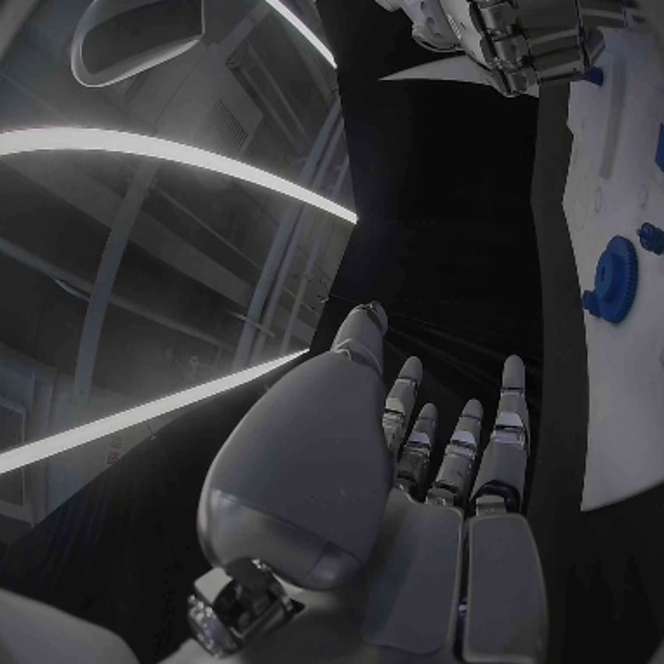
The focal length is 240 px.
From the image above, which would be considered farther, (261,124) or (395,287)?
(261,124)

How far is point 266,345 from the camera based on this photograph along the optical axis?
2872mm

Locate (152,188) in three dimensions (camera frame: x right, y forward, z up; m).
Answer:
(-1.440, 1.453, 0.932)

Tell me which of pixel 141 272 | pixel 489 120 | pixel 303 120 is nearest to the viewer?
pixel 489 120

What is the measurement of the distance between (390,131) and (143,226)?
6.209 ft

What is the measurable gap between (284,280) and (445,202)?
6.526 ft

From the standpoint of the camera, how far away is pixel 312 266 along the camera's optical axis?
10.205 feet

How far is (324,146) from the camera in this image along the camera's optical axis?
2503 millimetres

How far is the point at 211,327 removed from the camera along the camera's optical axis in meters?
2.288

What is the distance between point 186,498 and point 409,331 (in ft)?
3.854

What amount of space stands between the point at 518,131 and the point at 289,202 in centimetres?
237.6

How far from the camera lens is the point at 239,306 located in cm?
253.6

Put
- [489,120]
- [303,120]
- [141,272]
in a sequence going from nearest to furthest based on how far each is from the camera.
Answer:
[489,120]
[141,272]
[303,120]

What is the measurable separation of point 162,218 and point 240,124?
1.017 meters

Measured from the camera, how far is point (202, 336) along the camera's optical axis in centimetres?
223.5

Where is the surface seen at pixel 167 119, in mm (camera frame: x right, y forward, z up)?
(-1297, 1324, 1357)

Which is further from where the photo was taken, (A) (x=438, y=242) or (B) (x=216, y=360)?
(B) (x=216, y=360)

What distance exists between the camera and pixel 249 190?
222.0 centimetres

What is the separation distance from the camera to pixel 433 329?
3.851ft

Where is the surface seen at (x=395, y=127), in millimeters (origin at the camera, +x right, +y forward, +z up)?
(359, 1155, 953)

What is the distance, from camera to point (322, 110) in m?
2.382

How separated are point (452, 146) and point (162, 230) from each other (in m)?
2.170

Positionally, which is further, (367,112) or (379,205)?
(379,205)
